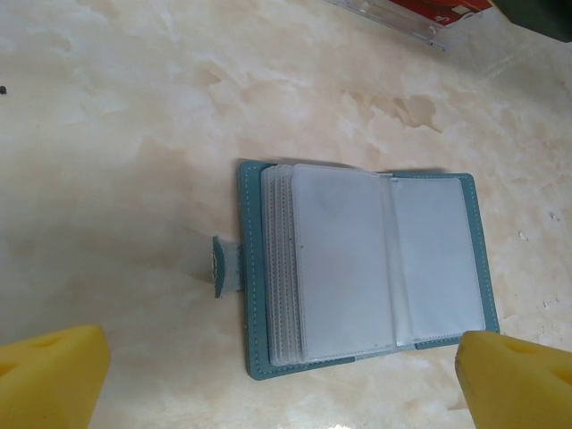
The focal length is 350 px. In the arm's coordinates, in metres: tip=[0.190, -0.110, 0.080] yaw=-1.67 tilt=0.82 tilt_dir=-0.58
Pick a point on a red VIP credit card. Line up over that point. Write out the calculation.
Red VIP credit card: pixel (445, 12)
Spot straight below the gripper: (210, 329)
Error right in the picture ≈ 0.162 m
Error up in the picture ≈ 0.224 m
Picture right, in the arm's axes = (cos(yaw), sin(yaw)) = (cos(-1.67), sin(-1.67)) = (-0.099, -0.995)
Picture up, in the arm's axes = (-sin(yaw), cos(yaw)) = (0.995, -0.099)
Move = error right × picture right + error up × picture up = 0.162 × (-0.099, -0.995) + 0.224 × (0.995, -0.099) = (0.207, -0.183) m
Target = tip + move = (0.190, -0.110) + (0.207, -0.183) = (0.397, -0.293) m
Length of the move = √(0.207² + (-0.183)²) = 0.276 m
Lined up to begin with (within 0.02 m)? 0.276 ≥ 0.02, so no
